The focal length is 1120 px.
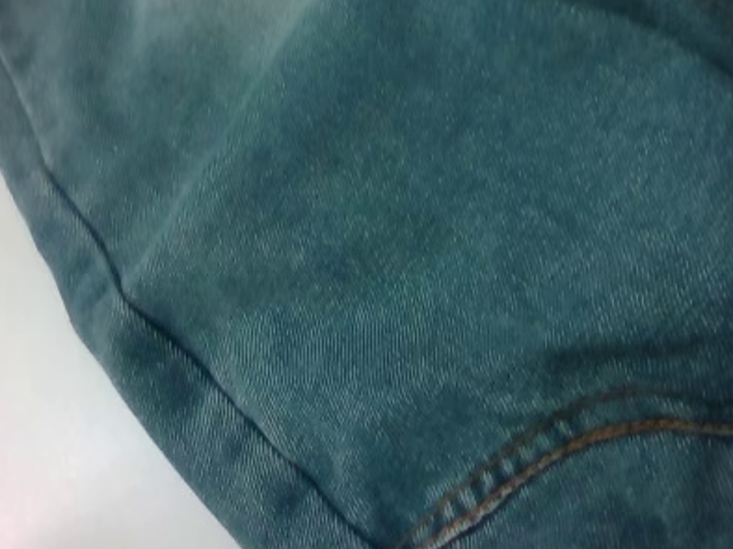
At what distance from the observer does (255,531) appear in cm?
28.8

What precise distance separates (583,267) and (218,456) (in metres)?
0.110

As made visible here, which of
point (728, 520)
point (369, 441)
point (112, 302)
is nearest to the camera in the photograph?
point (728, 520)

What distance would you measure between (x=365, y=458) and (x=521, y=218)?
69mm

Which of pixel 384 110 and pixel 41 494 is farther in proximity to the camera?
pixel 41 494

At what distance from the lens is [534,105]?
0.876 ft

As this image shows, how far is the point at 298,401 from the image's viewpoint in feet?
0.942

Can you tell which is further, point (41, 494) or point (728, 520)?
point (41, 494)

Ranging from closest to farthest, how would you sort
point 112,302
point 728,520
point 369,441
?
point 728,520, point 369,441, point 112,302

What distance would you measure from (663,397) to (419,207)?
77 millimetres

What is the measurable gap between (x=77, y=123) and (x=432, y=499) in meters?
0.165

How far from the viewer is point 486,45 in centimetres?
27.6

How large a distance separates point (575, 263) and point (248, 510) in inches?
4.15

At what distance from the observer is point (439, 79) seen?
0.281 meters

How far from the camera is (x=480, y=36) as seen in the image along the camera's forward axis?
278 millimetres

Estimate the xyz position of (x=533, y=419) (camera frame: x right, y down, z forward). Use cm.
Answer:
(3.8, 3.3, 25.5)

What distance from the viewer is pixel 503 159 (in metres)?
0.269

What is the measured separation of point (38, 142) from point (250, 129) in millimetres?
84

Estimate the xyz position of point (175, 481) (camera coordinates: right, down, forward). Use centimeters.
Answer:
(-5.2, 5.6, 31.1)

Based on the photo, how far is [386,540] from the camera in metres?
0.268

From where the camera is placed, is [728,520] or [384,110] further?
[384,110]

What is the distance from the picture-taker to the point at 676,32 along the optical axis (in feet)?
0.831

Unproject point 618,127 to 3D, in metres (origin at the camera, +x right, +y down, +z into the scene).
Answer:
(0.058, -0.034, 0.255)
